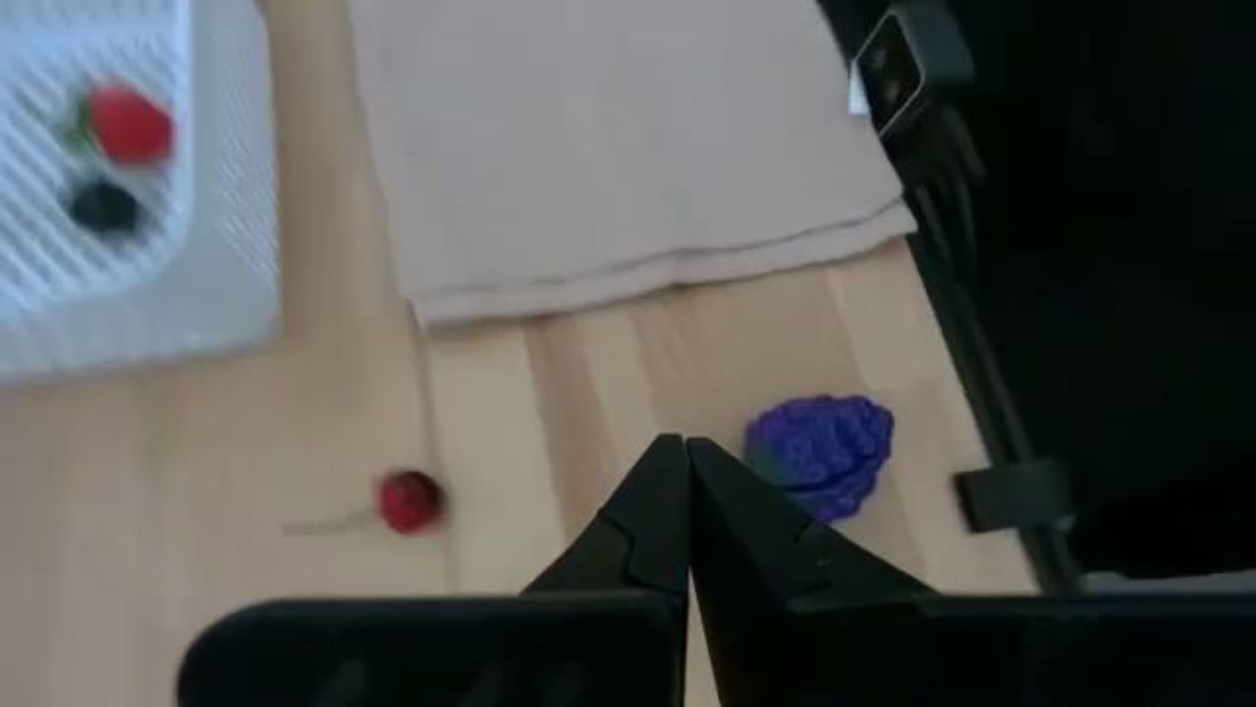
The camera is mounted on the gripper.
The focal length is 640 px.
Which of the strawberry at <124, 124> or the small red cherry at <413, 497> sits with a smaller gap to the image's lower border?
the small red cherry
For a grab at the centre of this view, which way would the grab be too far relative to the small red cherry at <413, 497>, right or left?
right
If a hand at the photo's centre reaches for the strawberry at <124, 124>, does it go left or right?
left
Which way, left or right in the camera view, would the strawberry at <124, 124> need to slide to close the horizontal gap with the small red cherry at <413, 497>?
right
